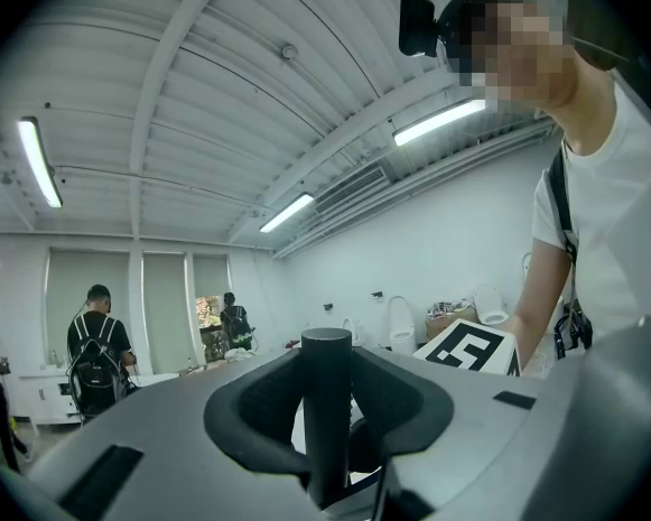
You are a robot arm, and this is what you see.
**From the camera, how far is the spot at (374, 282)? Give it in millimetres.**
I'd say 3883 mm.

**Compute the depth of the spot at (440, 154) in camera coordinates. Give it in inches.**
Its depth is about 103.7 in.

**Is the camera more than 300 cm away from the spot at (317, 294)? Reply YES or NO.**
YES.

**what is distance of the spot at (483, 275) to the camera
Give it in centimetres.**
247.2 cm or so.

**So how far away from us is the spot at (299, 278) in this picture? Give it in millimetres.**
The camera is 5458 mm from the spot at (299, 278).

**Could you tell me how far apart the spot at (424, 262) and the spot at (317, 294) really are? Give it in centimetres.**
Somewhere around 302.8 cm.

